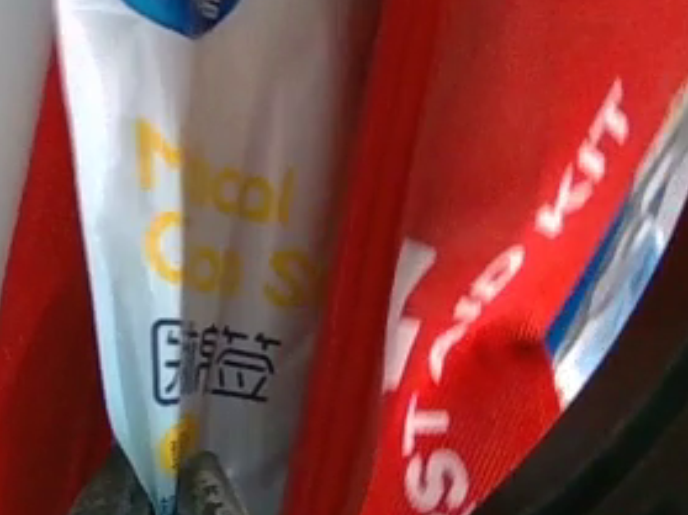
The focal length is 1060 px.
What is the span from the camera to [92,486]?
121mm

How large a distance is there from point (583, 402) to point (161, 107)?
0.209 ft

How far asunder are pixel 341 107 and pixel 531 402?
0.305 ft

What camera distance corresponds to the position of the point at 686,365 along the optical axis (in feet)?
0.396

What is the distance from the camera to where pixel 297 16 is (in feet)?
0.520

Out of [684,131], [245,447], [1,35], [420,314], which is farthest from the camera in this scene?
[684,131]

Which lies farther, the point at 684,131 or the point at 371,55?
the point at 684,131

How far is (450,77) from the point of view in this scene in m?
0.174

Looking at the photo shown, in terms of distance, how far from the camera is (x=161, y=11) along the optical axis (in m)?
0.132

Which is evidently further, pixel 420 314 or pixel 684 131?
pixel 684 131

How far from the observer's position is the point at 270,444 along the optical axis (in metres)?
0.158

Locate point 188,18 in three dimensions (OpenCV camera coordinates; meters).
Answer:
(-0.020, -0.030, 0.137)

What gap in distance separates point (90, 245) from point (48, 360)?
0.091 ft

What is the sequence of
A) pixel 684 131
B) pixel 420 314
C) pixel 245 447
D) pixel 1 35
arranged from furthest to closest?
pixel 684 131, pixel 420 314, pixel 245 447, pixel 1 35

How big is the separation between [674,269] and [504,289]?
0.263ft

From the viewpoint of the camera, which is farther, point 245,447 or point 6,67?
point 245,447

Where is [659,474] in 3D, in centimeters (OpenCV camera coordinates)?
(3.2, 2.3, 11.5)

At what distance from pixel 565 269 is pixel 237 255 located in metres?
0.097

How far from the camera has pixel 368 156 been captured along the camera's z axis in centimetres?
16.3

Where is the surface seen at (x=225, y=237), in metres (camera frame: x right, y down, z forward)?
(-0.017, -0.003, 0.150)

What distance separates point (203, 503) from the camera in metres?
0.117

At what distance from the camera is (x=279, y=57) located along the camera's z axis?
15.6 centimetres

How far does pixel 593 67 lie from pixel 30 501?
12.6 centimetres
